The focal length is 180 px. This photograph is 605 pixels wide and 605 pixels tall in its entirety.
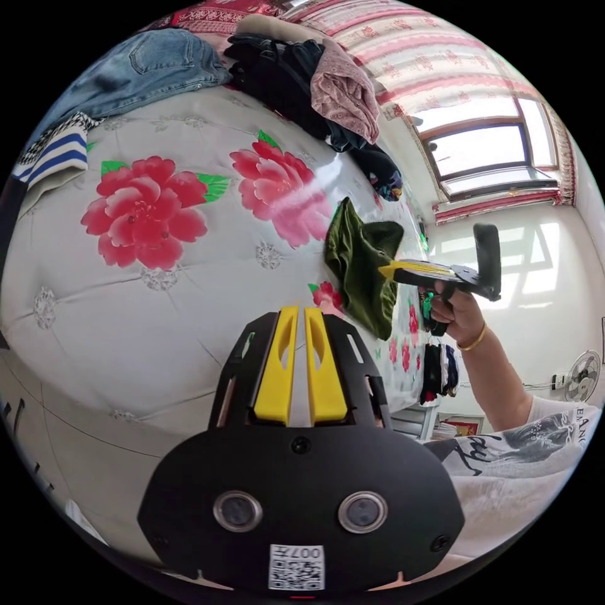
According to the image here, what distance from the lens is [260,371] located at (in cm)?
7.5

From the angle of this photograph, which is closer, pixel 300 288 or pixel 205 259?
pixel 205 259

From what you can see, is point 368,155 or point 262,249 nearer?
point 262,249

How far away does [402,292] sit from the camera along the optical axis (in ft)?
1.967

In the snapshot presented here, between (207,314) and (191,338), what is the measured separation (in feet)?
0.081

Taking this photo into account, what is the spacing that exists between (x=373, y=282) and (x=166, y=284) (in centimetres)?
30.7

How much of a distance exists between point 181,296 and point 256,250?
9.3 cm

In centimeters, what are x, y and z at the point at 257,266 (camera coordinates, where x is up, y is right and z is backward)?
(4.3, -5.1, -18.3)

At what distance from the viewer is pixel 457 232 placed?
4.745 ft

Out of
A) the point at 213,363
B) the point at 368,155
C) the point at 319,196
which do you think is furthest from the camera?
the point at 368,155

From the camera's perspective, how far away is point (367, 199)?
47.4 centimetres

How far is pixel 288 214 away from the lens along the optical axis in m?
0.225

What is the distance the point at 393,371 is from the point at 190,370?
490 millimetres

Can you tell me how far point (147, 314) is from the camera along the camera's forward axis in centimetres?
10.5

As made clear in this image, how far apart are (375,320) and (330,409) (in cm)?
30.5

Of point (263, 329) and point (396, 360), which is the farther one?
point (396, 360)

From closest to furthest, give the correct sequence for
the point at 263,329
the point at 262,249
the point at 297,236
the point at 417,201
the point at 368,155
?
the point at 263,329, the point at 262,249, the point at 297,236, the point at 368,155, the point at 417,201

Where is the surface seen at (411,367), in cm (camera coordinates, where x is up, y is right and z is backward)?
(-24.3, 43.3, -61.9)

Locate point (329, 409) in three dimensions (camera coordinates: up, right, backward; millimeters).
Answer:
(-40, 9, -62)

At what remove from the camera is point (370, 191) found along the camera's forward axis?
0.529m

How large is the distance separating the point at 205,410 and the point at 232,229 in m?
0.176

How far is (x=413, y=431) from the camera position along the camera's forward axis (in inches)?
43.03

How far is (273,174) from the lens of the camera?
0.698ft
